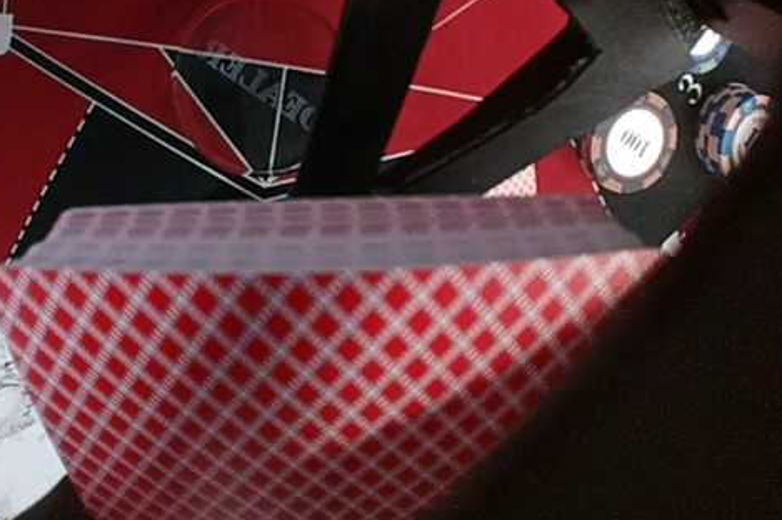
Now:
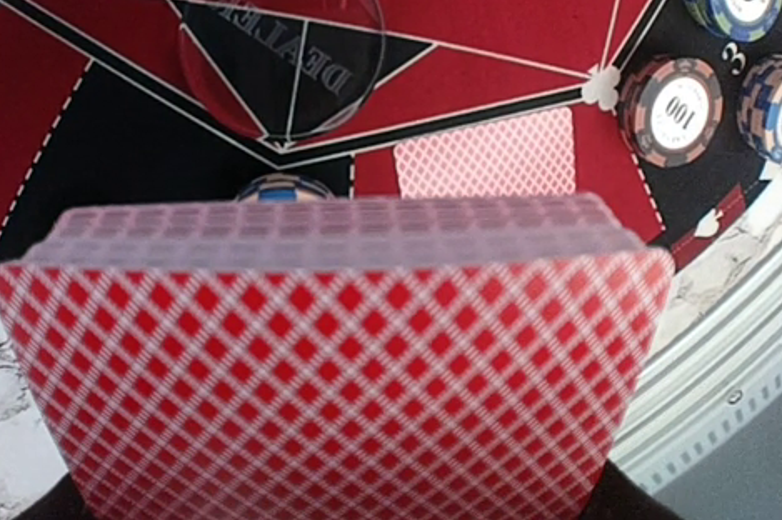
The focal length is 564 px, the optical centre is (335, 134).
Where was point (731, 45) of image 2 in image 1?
[687, 77]
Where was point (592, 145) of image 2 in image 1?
[553, 174]
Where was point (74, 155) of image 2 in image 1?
[77, 189]
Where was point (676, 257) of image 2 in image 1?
hidden
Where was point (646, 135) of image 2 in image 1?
[602, 165]
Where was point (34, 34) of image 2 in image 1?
[40, 79]
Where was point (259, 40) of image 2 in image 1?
[243, 86]
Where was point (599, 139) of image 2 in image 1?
[559, 168]
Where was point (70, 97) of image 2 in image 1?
[74, 136]
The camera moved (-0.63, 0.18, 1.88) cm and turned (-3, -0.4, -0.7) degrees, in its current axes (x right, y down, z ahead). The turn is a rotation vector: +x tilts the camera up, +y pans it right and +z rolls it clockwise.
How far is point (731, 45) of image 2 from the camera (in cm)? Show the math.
Match in image 1: (687, 77)
Lens distortion: too large to triangulate
Estimated depth ≈ 17.8 cm
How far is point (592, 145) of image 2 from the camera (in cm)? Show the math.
Match in image 1: (553, 174)
Lens distortion: too large to triangulate
Estimated depth ≈ 18.5 cm
